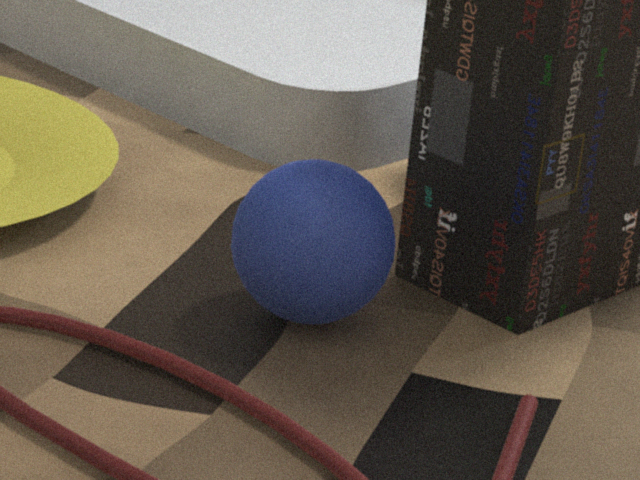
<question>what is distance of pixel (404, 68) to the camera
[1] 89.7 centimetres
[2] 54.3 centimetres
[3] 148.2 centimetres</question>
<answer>[1]</answer>
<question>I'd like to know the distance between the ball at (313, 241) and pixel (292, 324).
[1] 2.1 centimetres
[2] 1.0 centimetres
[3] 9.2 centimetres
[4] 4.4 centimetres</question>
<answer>[4]</answer>
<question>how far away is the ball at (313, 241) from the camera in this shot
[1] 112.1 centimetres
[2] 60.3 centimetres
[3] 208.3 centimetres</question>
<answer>[2]</answer>
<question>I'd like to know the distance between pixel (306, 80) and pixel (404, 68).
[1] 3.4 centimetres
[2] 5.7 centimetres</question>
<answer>[2]</answer>
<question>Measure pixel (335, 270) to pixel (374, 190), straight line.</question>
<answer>3.5 centimetres</answer>
